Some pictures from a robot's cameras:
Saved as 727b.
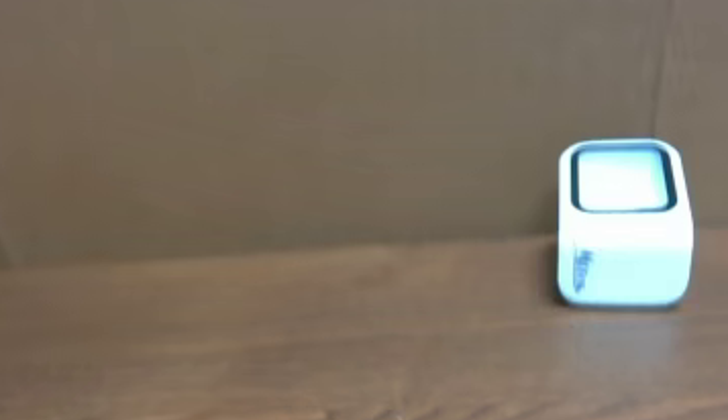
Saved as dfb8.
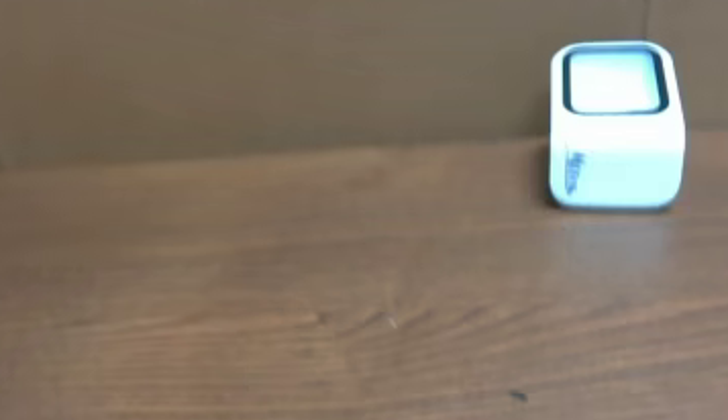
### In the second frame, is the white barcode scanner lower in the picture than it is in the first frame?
no

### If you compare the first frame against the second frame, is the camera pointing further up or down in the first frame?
up

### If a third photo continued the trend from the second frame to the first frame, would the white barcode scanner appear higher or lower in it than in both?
lower

